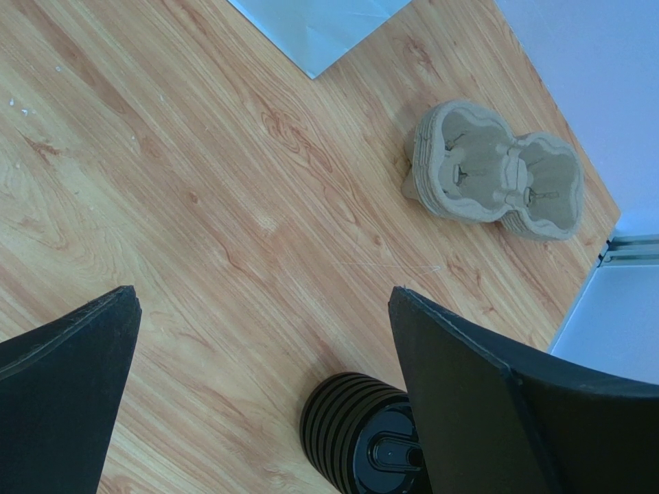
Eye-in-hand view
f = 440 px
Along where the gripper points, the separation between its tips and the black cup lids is 0.013m.
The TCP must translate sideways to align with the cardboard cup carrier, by 0.216m right.
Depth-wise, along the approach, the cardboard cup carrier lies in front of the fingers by 0.237m.
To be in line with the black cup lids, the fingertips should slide 0.071m right.
